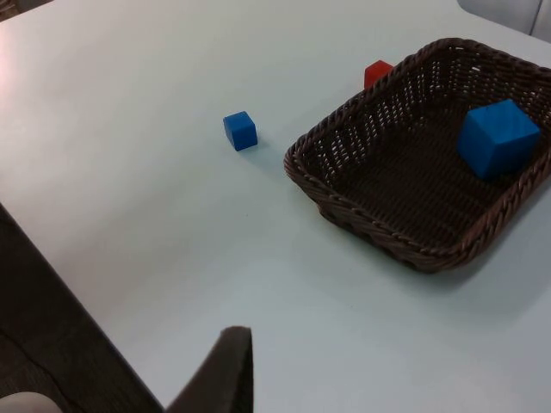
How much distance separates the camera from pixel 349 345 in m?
0.422

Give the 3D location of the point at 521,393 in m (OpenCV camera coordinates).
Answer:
(0.180, 0.126, 0.387)

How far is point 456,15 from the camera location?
764mm

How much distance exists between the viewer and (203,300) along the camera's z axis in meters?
0.458

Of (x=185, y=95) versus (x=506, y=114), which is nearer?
(x=506, y=114)

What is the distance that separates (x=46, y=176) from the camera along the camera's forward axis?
1.897ft

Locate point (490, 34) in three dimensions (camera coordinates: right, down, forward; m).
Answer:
(0.293, -0.255, 0.722)

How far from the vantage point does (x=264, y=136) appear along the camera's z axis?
606 mm

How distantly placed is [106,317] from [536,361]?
1.142 feet

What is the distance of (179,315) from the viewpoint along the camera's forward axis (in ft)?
1.475

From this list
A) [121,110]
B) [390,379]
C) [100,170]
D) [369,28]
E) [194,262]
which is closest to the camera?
[390,379]

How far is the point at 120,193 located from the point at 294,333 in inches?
9.80

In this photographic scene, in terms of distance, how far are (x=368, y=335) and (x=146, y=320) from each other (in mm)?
186

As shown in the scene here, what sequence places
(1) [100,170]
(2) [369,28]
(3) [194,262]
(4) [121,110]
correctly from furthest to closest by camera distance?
(2) [369,28] → (4) [121,110] → (1) [100,170] → (3) [194,262]

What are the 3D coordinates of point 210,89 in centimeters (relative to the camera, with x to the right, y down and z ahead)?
(-8.2, -16.9, 67.3)

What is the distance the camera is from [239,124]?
0.576m

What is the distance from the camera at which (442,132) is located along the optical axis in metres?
0.571

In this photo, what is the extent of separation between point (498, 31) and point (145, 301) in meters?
0.598

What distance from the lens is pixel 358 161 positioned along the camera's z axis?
1.767 feet

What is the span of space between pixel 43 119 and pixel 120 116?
0.314 feet

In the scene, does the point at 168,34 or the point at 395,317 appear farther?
the point at 168,34

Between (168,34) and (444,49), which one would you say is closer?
(444,49)

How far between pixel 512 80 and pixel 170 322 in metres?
0.425
